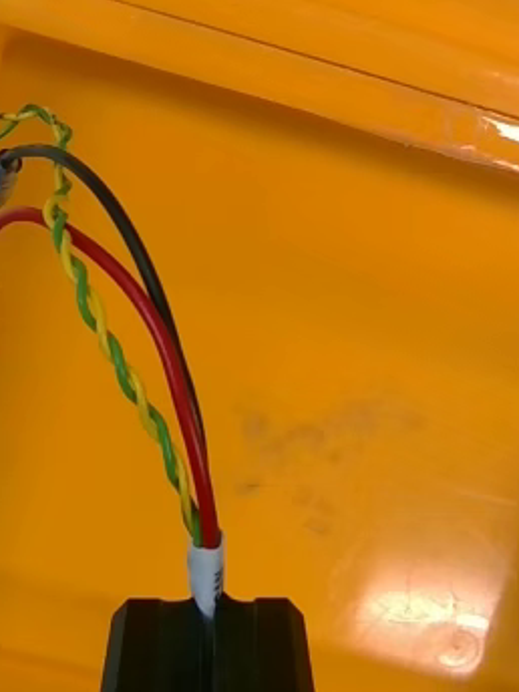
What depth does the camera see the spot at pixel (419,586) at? I'd estimate 37.4 cm.
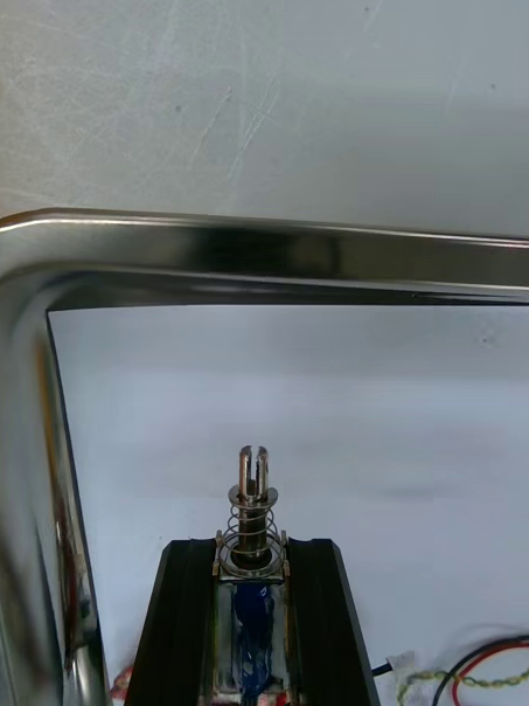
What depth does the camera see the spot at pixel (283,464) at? I'd estimate 14.9 cm.
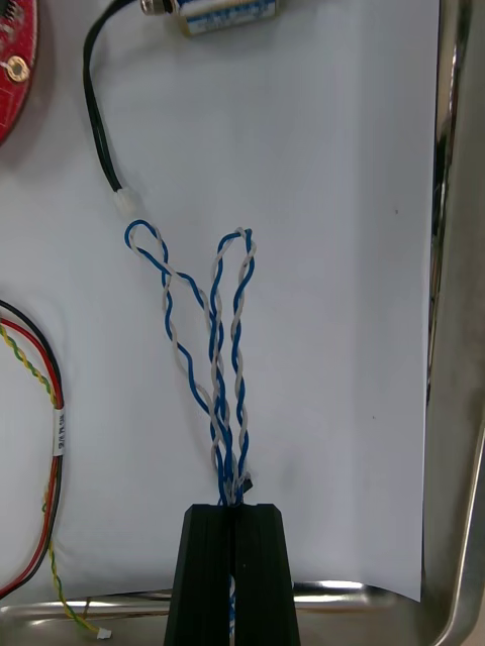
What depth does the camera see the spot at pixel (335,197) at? I'd estimate 13.5 cm.
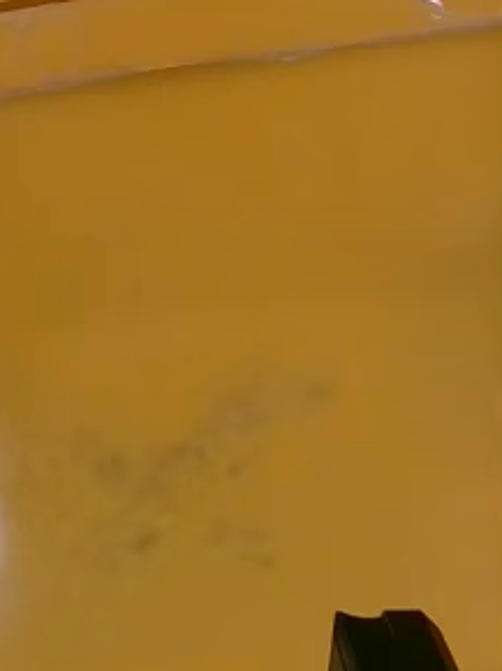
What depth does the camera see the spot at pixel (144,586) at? I'd estimate 30.6 cm.
